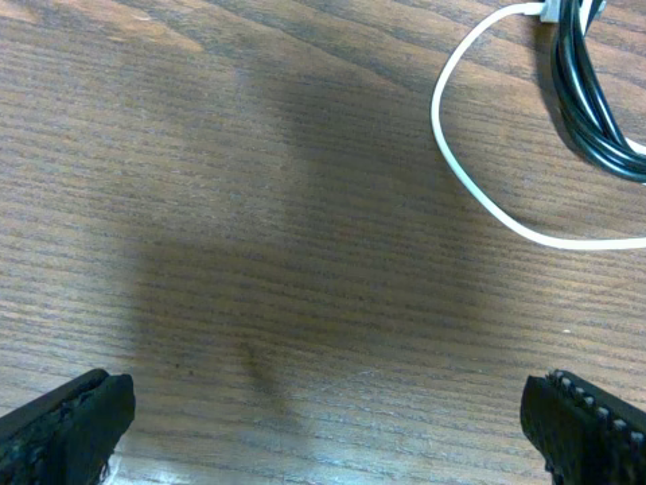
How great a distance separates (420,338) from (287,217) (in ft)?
0.207

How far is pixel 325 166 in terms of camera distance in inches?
6.34

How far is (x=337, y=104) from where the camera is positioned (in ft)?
0.545

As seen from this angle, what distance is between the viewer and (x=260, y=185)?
15.8 cm

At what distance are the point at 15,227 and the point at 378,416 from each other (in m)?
0.138

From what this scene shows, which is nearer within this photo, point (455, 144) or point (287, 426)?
point (287, 426)

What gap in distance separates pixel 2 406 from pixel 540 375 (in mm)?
179

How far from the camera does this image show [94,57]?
6.39 inches

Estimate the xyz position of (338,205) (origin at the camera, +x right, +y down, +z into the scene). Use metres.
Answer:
(0.006, -0.013, 0.159)

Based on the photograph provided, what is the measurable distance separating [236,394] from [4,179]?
10.8cm

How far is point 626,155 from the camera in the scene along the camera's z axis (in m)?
0.154

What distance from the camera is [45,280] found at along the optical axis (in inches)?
5.73

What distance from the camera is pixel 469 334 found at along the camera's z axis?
0.503 ft

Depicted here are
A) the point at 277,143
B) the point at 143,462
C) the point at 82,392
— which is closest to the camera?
the point at 82,392

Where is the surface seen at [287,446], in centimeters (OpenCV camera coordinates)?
(-1.2, 6.6, 14.2)

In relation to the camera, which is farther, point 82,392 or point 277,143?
point 277,143

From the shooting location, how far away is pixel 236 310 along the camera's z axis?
0.149 meters
